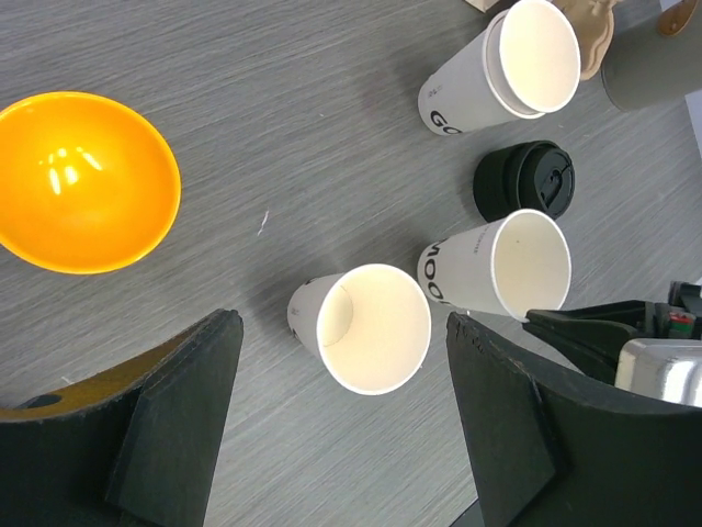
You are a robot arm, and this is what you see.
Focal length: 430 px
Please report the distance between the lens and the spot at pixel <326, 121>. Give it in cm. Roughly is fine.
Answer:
approx. 39 centimeters
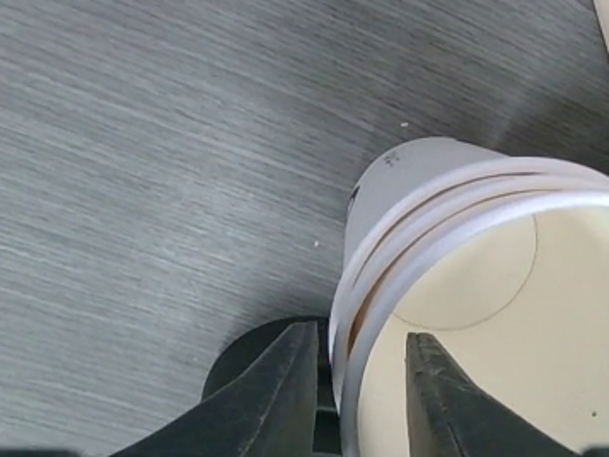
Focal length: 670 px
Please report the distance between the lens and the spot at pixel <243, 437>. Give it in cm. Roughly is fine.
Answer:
approx. 8 centimeters
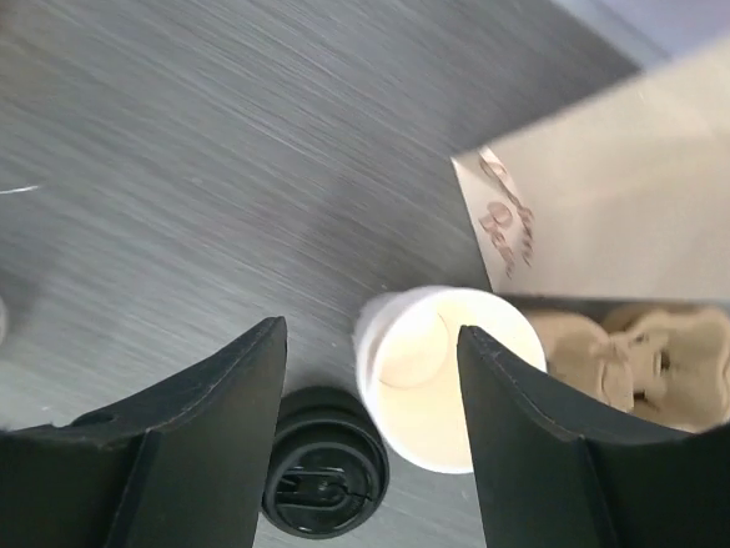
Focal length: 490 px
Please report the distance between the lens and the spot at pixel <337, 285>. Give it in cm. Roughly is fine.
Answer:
approx. 37 centimeters
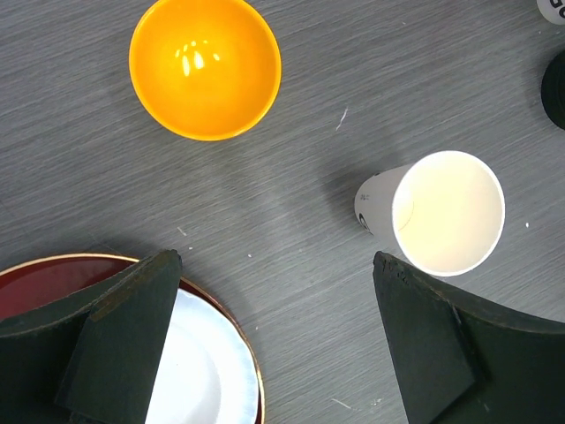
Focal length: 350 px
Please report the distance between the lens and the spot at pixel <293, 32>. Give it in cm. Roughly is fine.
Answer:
approx. 32 centimeters
